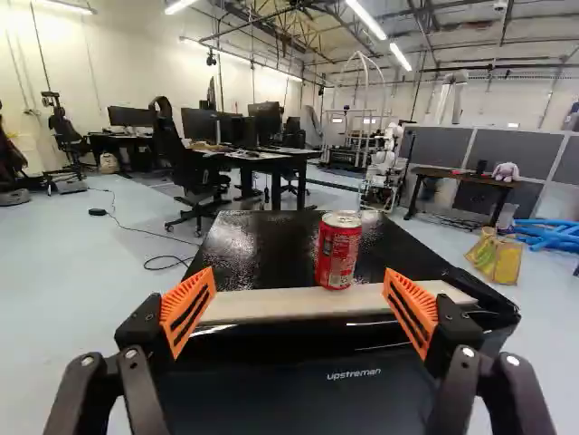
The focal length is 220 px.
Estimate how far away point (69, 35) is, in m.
3.63
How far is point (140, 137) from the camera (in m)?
4.03
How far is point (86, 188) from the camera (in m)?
3.38
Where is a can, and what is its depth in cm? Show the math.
Location: (337, 253)
Opposite edges: (317, 247), (357, 252)
Size in the image = √((357 - 317)² + (252 - 247)²) = 40 px
True size ≈ 5.5 cm
Depth = focal length × true size / size in the image = 220 × 5.5 / 40 = 30.2 cm
